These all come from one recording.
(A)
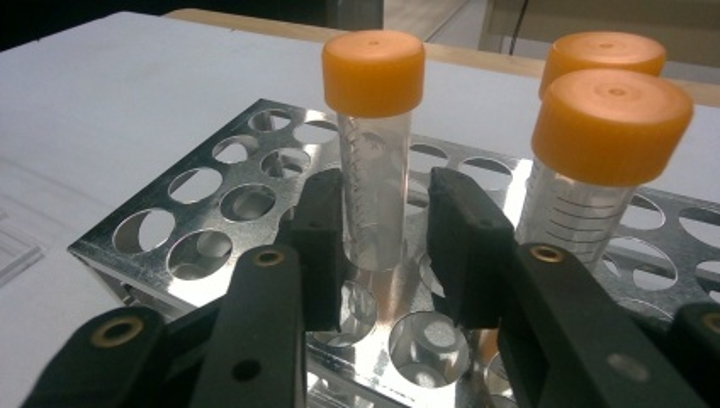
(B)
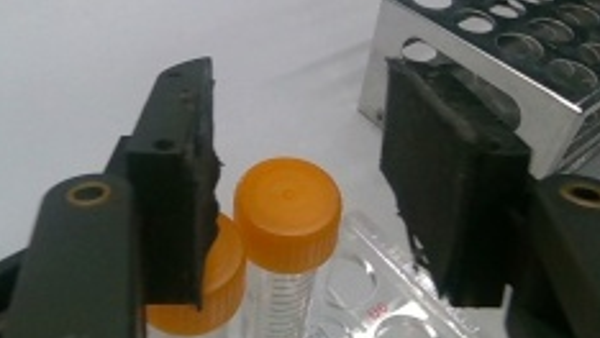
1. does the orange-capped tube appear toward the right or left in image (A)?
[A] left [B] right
B
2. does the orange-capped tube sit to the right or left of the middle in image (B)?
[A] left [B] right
A
